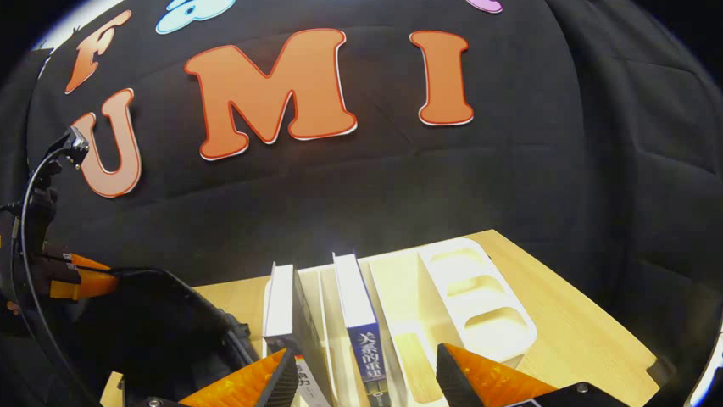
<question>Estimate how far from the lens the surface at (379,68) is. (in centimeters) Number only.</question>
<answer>51.9</answer>
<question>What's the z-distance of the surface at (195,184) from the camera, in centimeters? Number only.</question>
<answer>55.3</answer>
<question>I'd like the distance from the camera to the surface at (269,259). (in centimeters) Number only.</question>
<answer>68.8</answer>
